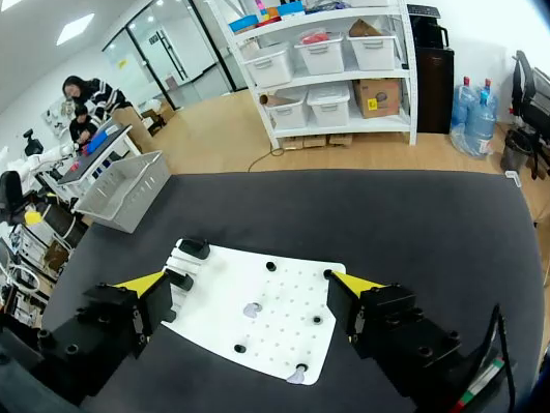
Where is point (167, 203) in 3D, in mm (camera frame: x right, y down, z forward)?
(-263, -6, 493)

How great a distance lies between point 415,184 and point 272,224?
0.252 meters

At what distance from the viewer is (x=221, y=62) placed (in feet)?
9.857

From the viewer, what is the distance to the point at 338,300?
0.100 m

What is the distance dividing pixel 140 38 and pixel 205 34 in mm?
1535

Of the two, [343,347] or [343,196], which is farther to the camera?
[343,196]

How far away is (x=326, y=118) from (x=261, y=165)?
2.120 ft

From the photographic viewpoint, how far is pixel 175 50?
2.888m

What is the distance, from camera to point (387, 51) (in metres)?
0.914

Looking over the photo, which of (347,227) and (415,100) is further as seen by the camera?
(415,100)

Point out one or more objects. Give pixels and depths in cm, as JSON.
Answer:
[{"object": "white board", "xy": [260, 315], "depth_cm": 25.7}]

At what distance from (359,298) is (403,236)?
23.4 cm

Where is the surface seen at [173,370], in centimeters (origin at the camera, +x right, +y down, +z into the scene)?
(-13.9, 24.0, 22.5)

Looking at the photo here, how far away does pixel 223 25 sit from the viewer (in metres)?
1.056

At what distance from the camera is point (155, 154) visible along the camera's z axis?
1.769 ft

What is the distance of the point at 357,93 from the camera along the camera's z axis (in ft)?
4.703

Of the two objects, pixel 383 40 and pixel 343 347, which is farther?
pixel 383 40

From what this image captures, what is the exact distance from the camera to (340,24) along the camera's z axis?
1.139 metres
